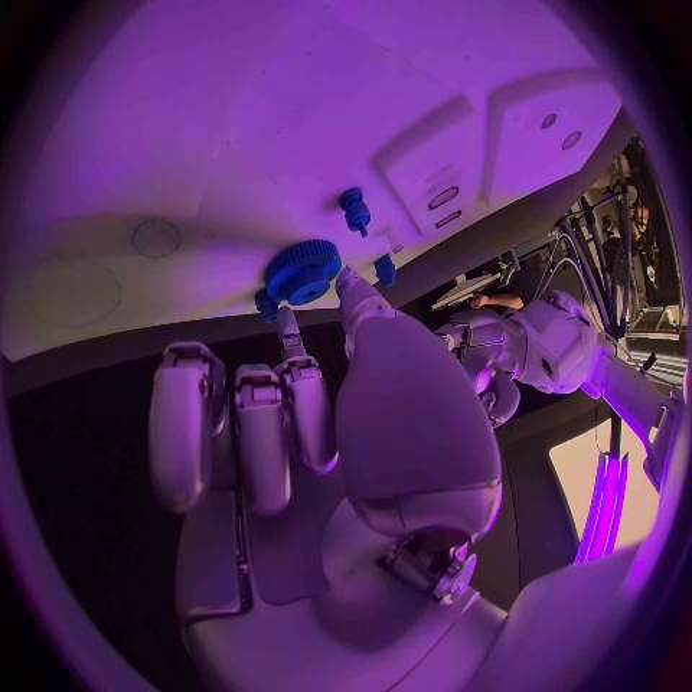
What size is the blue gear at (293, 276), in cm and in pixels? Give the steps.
True size ~ 5.6 cm
Edges: (267, 285), (341, 260)
Apparent size = sqrt((341 - 267)**2 + (285 - 260)**2) = 78 px
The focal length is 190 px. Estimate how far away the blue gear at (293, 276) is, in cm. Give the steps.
Depth = focal length * true size / apparent size = 190 * 5.6 / 78 = 13.6 cm
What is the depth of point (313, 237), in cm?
11.9
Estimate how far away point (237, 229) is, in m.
0.083
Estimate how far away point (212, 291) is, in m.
0.118
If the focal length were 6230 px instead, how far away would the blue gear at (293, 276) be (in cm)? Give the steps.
Depth = focal length * true size / apparent size = 6230 * 5.6 / 78 = 447.3 cm
